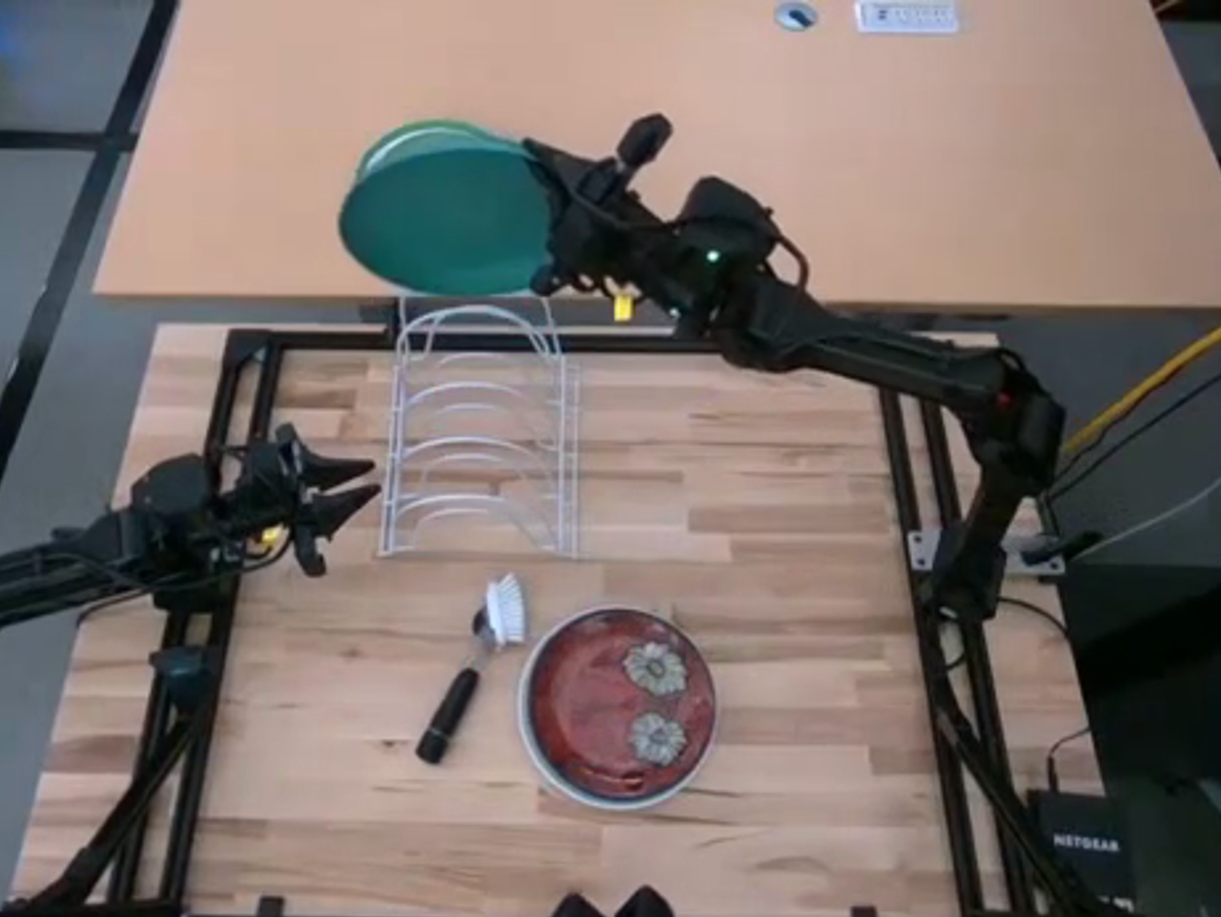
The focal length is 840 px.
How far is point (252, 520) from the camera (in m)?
0.884
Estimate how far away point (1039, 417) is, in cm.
70.3
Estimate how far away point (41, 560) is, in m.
0.861
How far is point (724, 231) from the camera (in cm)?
62.3
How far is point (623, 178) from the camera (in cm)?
70.0
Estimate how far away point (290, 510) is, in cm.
89.0
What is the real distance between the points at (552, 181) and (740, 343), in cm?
21.4
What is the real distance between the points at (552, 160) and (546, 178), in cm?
1.6
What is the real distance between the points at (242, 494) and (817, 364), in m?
0.592
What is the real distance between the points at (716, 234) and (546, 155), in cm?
18.6
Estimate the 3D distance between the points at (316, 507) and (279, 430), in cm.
11.8
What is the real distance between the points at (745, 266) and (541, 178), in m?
0.198
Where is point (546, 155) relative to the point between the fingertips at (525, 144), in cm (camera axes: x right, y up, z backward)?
1.9, -1.5, 1.5
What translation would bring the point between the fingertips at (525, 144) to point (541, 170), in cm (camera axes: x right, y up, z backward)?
1.4, -2.6, 0.7
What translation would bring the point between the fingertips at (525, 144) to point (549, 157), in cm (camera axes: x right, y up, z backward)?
2.1, -1.7, 1.6
